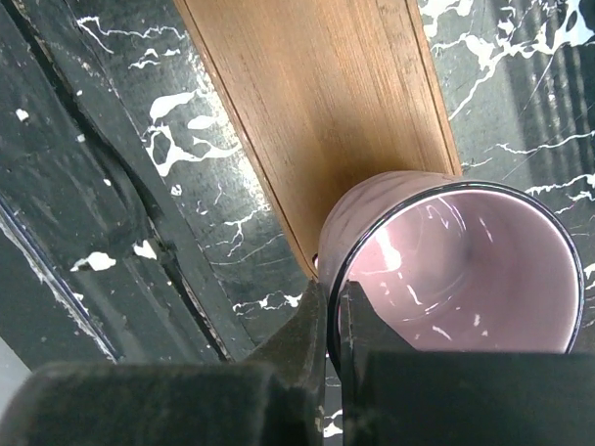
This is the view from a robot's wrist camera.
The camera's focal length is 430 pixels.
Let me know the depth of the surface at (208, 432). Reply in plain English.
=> The surface at (208, 432) is at a depth of 3 centimeters.
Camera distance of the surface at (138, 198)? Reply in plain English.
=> The distance between the lens and the surface at (138, 198) is 26 centimeters.
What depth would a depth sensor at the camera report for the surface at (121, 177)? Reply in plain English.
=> In this image, the depth of the surface at (121, 177) is roughly 26 centimeters.
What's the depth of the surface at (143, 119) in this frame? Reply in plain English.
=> In camera coordinates, the surface at (143, 119) has a depth of 24 centimeters.
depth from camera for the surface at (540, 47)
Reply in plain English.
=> The surface at (540, 47) has a depth from the camera of 22 centimeters.
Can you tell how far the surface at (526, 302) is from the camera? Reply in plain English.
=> The depth of the surface at (526, 302) is 15 centimeters.
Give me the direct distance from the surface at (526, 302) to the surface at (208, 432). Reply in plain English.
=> The distance from the surface at (526, 302) to the surface at (208, 432) is 16 centimeters.
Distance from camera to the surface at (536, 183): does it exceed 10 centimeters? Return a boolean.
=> True
